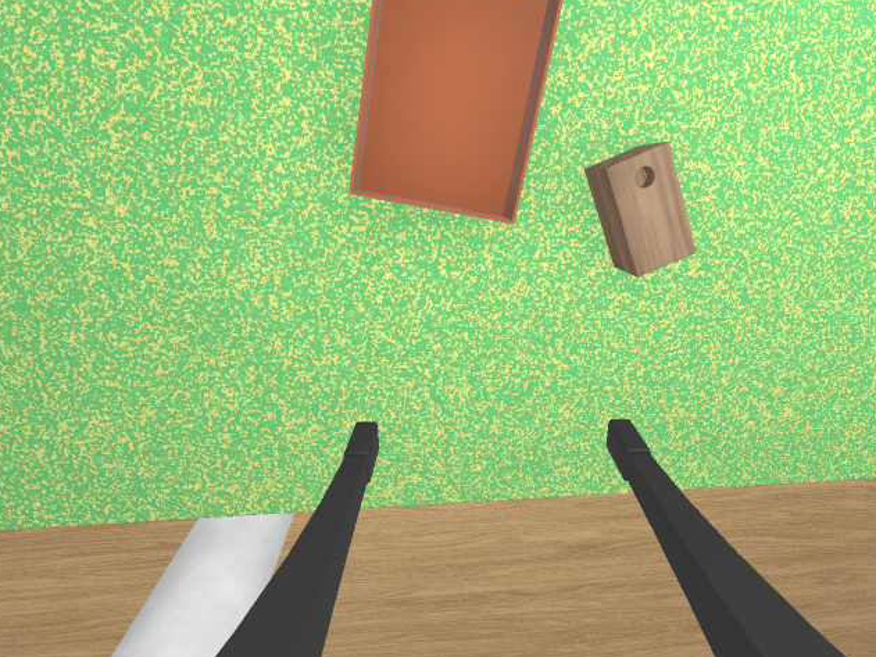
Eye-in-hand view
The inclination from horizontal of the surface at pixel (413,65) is 0 deg.
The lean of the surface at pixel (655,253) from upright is 90 deg.
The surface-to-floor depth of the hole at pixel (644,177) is 0.8 centimeters.
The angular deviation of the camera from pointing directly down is 20 deg.
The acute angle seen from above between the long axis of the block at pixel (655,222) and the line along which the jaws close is 68 deg.
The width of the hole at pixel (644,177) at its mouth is 1.1 centimeters.
